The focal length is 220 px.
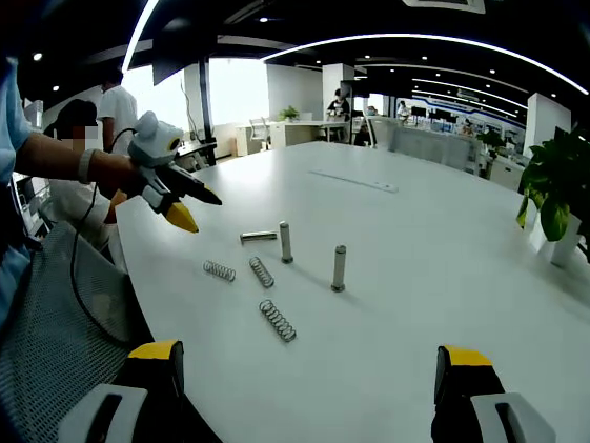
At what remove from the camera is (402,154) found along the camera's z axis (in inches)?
41.31

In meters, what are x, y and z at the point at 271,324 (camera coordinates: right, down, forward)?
(-0.025, 0.105, 0.210)

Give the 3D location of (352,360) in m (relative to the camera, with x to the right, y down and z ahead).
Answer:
(0.052, 0.125, 0.169)

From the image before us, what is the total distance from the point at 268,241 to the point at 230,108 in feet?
15.875

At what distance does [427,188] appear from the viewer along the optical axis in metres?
0.564

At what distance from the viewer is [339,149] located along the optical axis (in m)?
1.071

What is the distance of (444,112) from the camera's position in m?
4.023

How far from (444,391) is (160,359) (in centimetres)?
12.2

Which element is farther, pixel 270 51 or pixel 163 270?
pixel 270 51

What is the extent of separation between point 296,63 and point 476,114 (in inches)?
183.80

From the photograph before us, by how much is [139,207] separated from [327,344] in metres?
0.649

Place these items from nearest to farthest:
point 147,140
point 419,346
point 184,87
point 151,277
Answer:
point 419,346 < point 147,140 < point 151,277 < point 184,87

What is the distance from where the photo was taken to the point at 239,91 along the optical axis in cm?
420.3

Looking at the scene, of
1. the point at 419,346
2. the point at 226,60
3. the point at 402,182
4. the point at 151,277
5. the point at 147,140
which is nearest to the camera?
the point at 419,346

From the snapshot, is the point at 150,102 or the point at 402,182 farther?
the point at 150,102

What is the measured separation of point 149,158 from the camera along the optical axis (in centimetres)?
26.0

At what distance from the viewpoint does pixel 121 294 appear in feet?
0.813

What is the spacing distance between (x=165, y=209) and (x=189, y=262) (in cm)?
10.9

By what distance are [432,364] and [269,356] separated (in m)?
0.158

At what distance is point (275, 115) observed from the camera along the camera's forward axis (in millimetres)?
4907

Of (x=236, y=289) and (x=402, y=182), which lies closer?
(x=236, y=289)

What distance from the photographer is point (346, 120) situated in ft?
13.276

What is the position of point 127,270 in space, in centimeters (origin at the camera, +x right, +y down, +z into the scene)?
(-29.3, 7.8, 30.1)
